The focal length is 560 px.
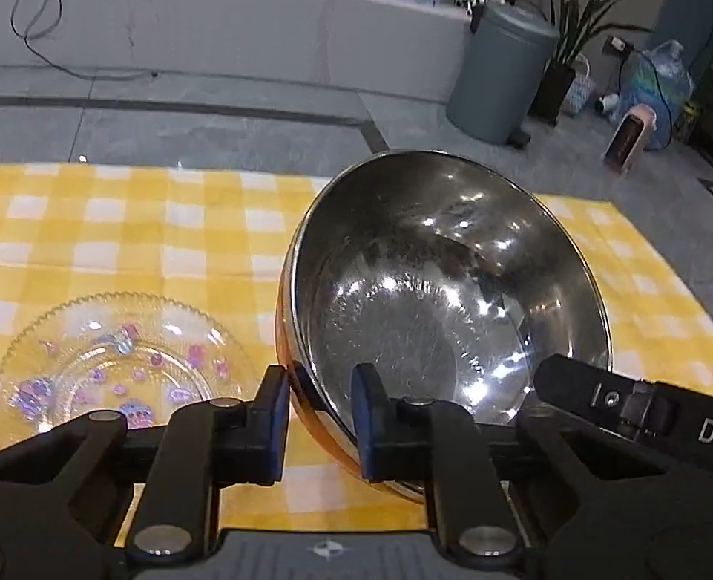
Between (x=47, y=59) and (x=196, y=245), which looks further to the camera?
(x=47, y=59)

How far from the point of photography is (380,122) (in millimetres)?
1529

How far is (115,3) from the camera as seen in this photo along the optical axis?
1252mm

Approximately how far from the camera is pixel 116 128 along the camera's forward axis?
1.197m

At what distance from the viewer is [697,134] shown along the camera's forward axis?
227.0 cm

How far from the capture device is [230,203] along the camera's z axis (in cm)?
45.5

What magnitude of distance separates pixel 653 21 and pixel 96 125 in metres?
2.177

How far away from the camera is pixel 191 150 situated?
1200 millimetres

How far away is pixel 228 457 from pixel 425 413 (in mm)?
38

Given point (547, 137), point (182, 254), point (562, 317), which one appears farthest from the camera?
point (547, 137)

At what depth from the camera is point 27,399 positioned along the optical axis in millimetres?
277

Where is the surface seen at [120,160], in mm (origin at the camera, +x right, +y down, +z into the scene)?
(-511, -275, 1101)

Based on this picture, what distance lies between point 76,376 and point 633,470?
0.305 meters

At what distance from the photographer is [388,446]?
0.100m

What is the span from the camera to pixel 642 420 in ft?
0.489

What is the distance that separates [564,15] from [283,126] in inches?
44.53

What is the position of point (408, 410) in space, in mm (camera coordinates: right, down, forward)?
(10, 24, 109)

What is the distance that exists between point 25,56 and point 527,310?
1.585 meters

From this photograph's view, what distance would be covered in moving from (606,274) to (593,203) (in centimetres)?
14.9

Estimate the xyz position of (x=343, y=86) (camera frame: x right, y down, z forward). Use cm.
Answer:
(-3.7, -62.0, 161.7)

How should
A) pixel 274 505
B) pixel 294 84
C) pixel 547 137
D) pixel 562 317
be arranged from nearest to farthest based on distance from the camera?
pixel 562 317, pixel 274 505, pixel 294 84, pixel 547 137

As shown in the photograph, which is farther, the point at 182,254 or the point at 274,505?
the point at 182,254

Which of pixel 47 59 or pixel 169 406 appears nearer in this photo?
pixel 169 406
